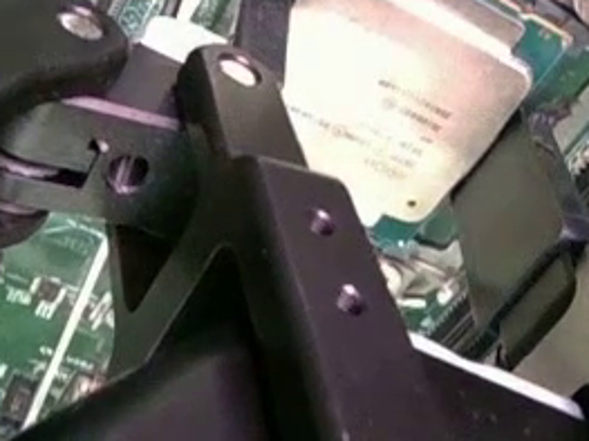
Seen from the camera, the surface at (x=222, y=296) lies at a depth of 91 millimeters.
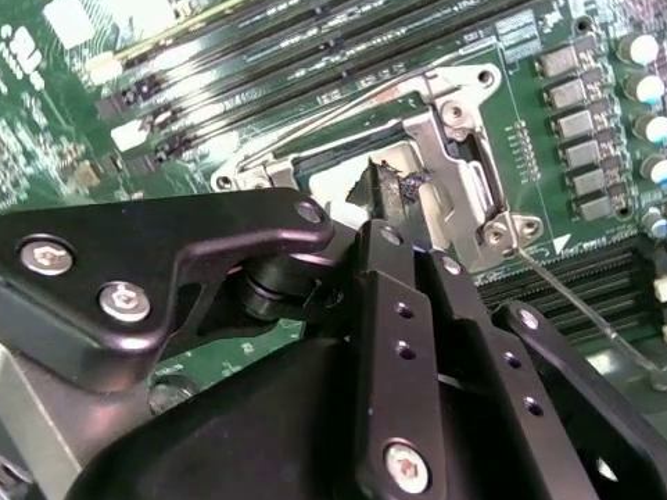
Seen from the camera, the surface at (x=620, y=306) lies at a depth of 204 millimeters.
